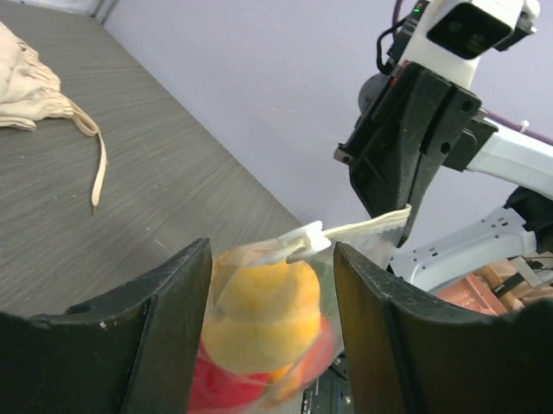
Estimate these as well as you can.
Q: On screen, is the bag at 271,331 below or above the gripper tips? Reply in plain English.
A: The bag at 271,331 appears below the gripper tips in the picture.
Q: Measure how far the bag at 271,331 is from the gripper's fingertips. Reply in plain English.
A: The distance from the fingertips to the bag at 271,331 is 0.048 m.
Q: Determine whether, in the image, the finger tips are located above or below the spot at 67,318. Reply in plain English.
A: The finger tips appear above the spot at 67,318 in the image.
